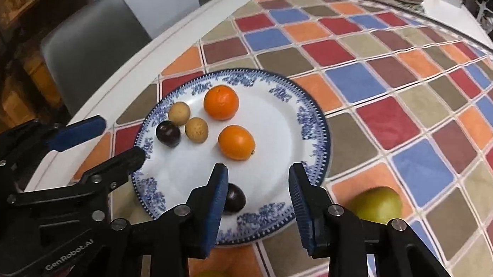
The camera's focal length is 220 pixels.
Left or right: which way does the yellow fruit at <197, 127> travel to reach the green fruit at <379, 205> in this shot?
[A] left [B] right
B
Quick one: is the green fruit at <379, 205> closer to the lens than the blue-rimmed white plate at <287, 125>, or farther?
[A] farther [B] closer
B
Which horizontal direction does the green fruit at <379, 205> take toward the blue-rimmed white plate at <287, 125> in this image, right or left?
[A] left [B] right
A
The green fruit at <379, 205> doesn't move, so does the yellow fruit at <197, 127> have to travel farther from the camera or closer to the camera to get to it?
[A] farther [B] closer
B
